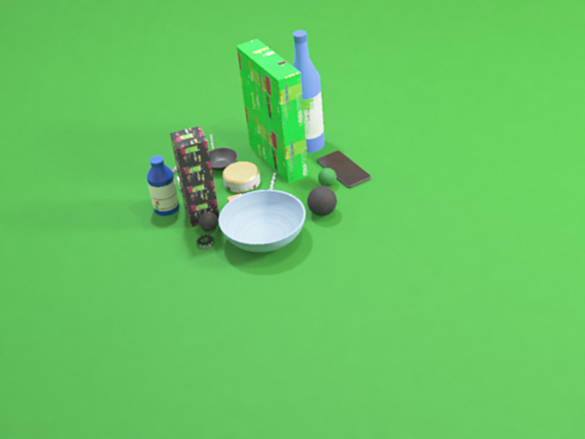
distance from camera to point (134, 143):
2.24 m
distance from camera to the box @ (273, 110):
1.96 m
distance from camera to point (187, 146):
1.83 m
